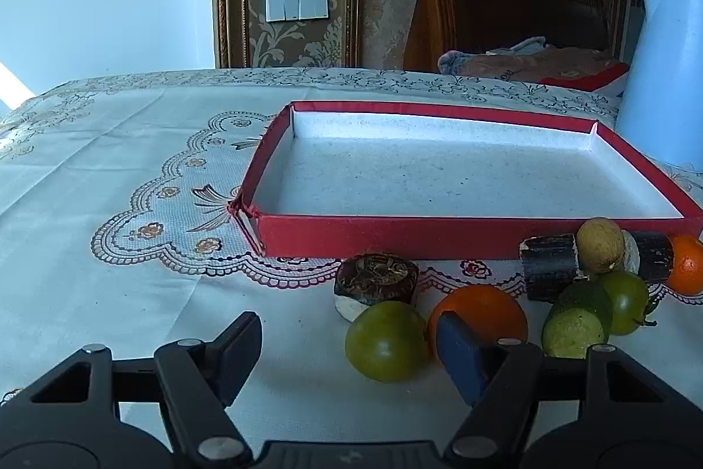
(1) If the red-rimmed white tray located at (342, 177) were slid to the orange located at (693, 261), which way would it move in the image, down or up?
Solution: down
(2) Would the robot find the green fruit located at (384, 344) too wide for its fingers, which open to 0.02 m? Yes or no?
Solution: Yes
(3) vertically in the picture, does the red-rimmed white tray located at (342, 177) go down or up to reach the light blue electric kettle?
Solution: up
